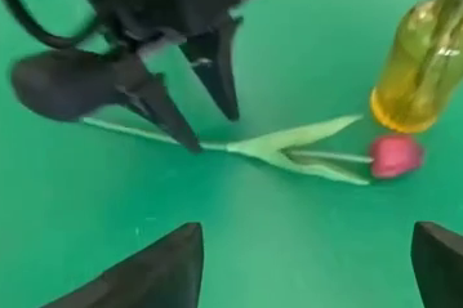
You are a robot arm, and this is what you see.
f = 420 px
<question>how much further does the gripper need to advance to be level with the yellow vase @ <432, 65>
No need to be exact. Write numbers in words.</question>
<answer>Twenty-two centimetres</answer>
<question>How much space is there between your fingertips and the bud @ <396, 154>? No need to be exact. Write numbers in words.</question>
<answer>Twenty-four centimetres</answer>
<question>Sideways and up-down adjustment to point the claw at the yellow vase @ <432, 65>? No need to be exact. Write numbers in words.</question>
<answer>Right by eleven centimetres, up by two centimetres</answer>
